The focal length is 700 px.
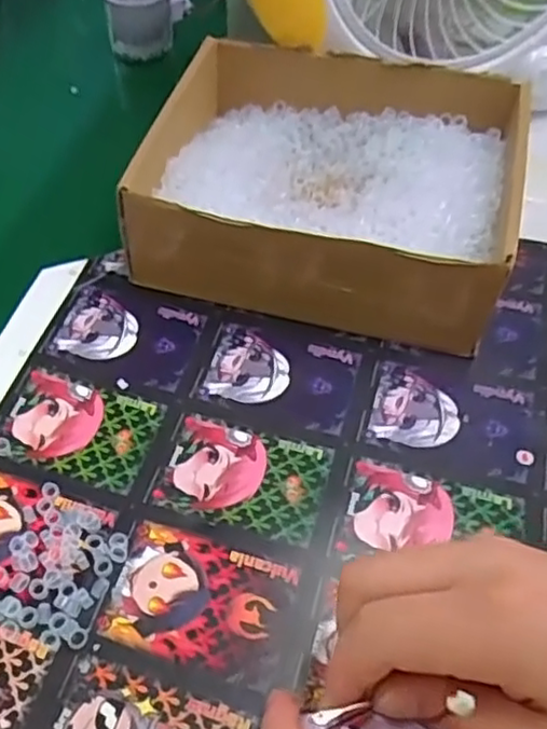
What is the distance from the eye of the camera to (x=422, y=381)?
0.395m

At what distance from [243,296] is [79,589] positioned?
18.8 centimetres

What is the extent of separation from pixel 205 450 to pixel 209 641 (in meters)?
0.097

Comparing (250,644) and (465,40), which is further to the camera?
(465,40)

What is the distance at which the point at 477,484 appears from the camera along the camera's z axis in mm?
354

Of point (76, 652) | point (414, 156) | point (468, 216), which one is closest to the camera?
point (76, 652)

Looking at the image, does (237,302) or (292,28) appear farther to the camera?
(292,28)

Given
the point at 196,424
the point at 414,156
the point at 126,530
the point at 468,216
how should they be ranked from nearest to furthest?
the point at 126,530 → the point at 196,424 → the point at 468,216 → the point at 414,156

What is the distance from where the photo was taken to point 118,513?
0.336 meters

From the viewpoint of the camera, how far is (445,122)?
466 mm

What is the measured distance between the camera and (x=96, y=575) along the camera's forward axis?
314mm

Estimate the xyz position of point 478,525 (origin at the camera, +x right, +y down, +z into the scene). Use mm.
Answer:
(95, 76, 338)

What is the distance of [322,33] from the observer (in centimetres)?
47.2

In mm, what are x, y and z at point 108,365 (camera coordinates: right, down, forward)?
(-94, 0, 390)

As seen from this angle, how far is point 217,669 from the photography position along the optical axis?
11.58 inches

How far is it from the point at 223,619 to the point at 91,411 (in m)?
0.133

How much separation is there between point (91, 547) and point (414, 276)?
20.9cm

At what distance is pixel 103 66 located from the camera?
66.2 centimetres

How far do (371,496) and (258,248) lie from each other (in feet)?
0.461

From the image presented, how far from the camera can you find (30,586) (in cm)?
30.8

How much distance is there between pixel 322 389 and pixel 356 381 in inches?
0.79

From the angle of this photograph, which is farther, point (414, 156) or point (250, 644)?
point (414, 156)

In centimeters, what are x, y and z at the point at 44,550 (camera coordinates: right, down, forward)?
(-10.8, 8.8, 31.8)
